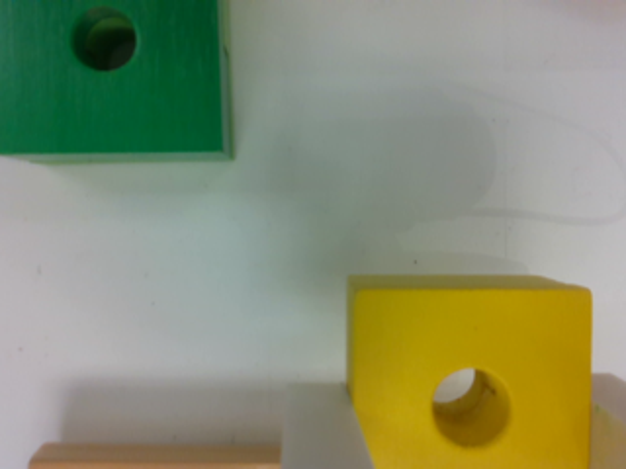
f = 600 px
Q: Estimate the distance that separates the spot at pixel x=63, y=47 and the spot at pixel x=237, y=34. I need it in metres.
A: Looks like 0.052 m.
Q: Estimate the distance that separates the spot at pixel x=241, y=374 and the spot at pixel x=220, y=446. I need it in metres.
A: Looks like 0.023 m.
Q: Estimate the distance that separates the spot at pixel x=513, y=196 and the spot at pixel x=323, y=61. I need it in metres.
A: Looks like 0.073 m.
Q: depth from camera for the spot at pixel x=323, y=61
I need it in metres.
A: That's 0.187 m.
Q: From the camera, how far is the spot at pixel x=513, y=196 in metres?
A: Its depth is about 0.190 m.
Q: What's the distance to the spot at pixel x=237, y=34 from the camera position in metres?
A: I'd estimate 0.186 m.
